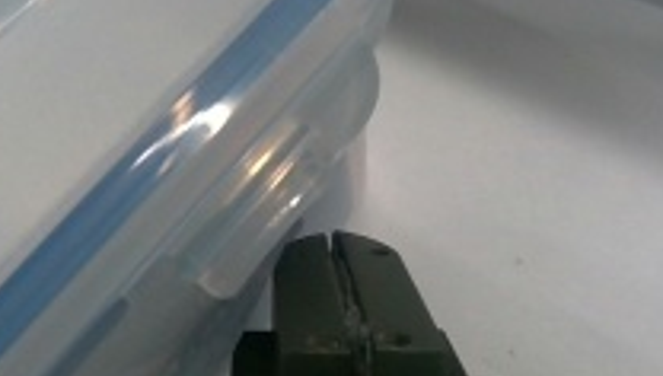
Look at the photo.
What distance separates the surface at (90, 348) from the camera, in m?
It's 0.077 m away.
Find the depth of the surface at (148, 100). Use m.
0.155 m, roughly.
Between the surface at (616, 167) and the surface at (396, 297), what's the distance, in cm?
They're about 7.3 cm apart.
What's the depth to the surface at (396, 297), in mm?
The camera is 89 mm from the surface at (396, 297).
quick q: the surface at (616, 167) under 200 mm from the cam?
Yes.
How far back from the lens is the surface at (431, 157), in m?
About 0.145 m.
